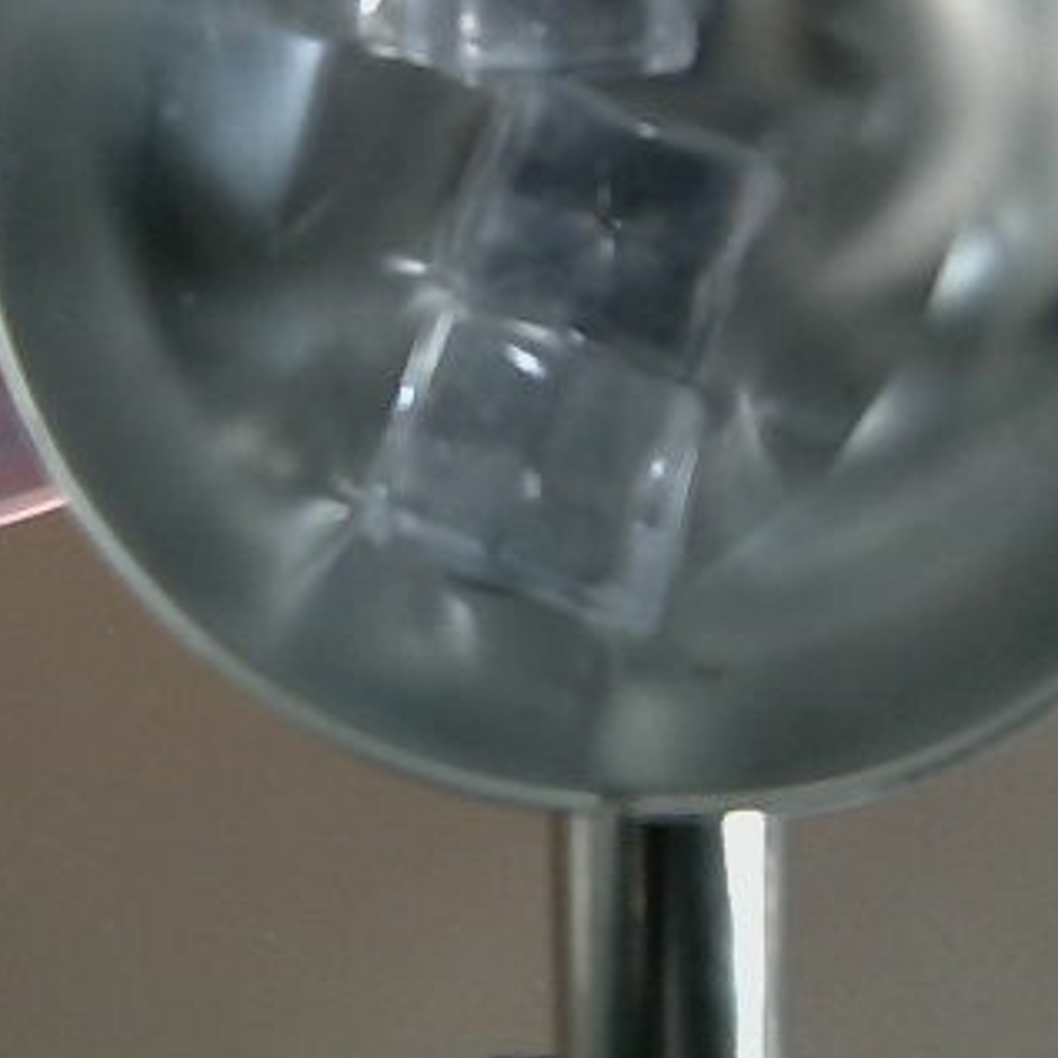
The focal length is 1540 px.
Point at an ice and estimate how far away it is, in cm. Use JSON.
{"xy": [539, 455], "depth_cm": 12.7}
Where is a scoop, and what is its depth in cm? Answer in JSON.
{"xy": [1029, 31], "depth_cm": 14.3}
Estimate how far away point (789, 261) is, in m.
0.14
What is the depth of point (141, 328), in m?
0.12
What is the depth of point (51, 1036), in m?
0.30
